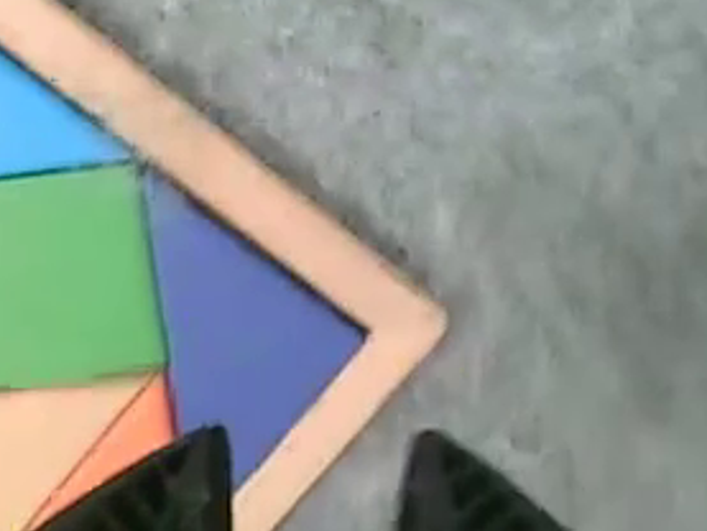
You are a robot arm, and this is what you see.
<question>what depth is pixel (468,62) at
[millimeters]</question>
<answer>Maybe 202 millimeters.</answer>
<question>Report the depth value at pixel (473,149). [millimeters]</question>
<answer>Pixel (473,149) sits about 207 millimeters away.</answer>
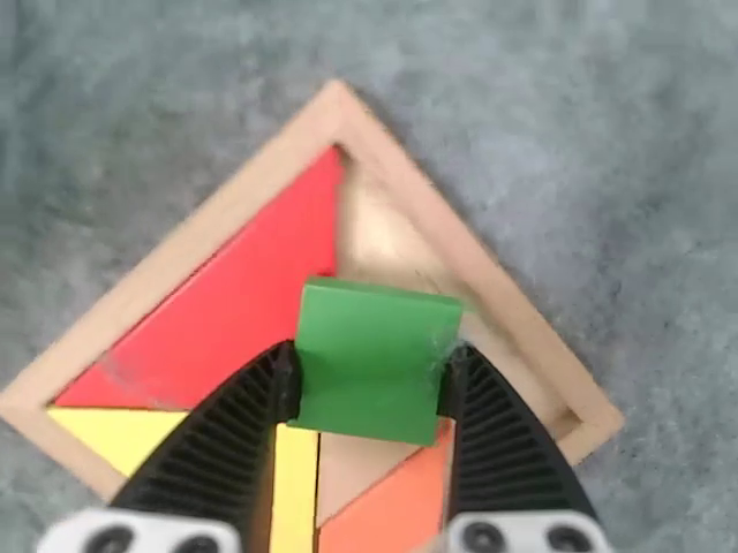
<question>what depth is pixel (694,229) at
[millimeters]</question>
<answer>Maybe 149 millimeters.</answer>
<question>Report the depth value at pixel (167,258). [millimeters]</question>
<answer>Pixel (167,258) sits about 127 millimeters away.</answer>
